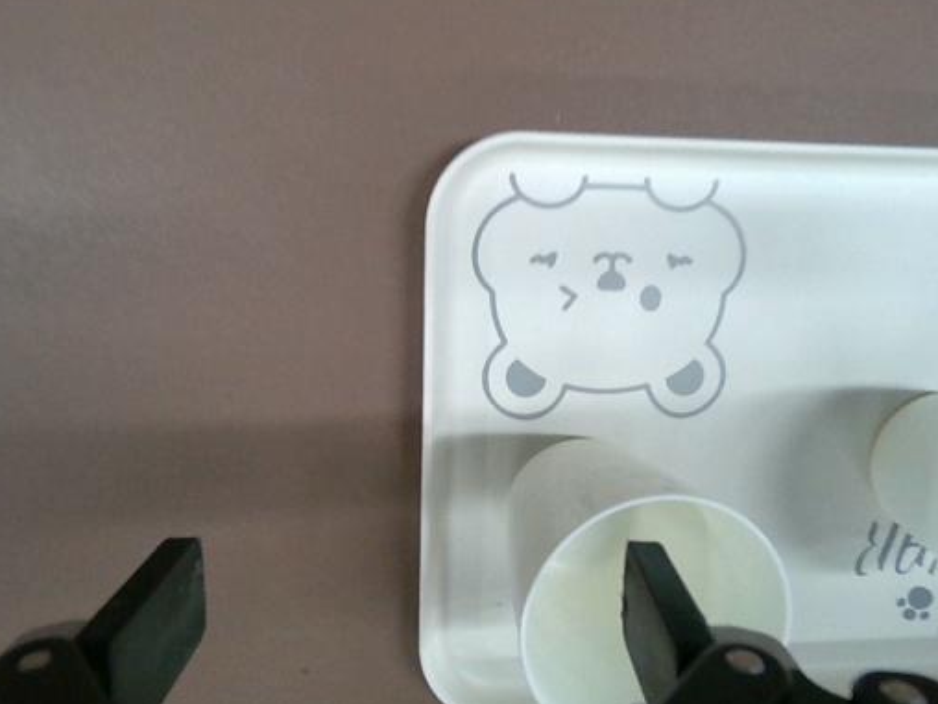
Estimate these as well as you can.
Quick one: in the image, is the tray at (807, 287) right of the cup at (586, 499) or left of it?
right
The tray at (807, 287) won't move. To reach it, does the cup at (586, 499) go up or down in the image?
up
